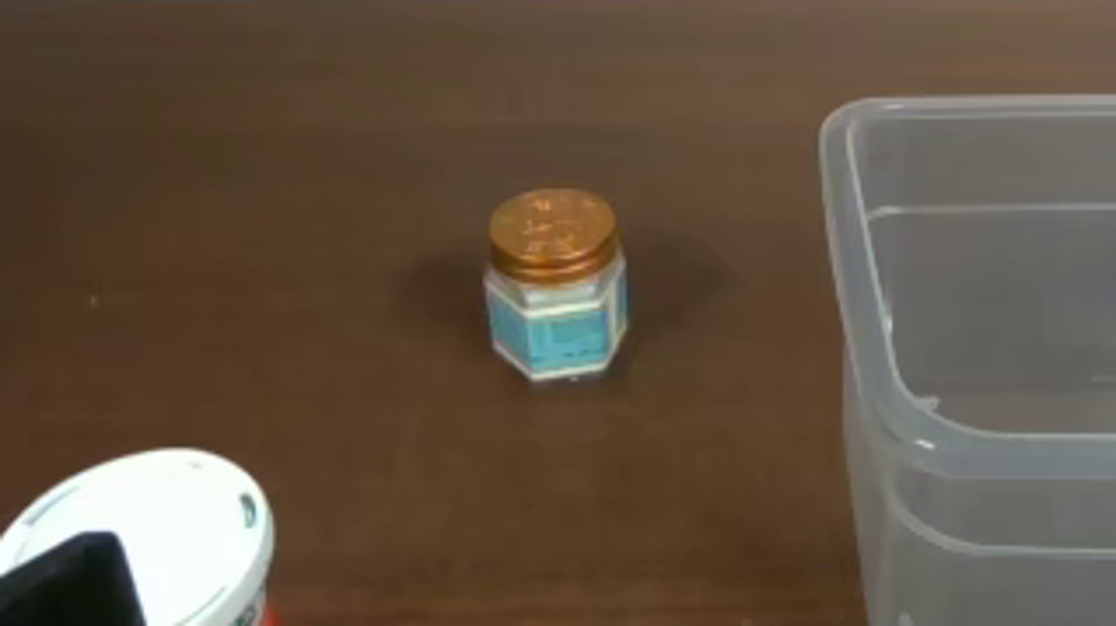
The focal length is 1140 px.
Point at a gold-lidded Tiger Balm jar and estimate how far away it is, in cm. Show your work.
Position in the image: (554, 288)
Opposite edges: (558, 190), (558, 379)
Apparent size = 379 - 190 = 189 px
True size ≈ 5.9 cm
Distance = focal length * true size / apparent size = 1140 * 5.9 / 189 = 35.6 cm
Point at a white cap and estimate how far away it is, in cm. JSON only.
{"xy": [176, 498], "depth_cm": 16.3}
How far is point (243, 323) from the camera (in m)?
0.384
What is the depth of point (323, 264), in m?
0.413
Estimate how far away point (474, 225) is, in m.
0.432
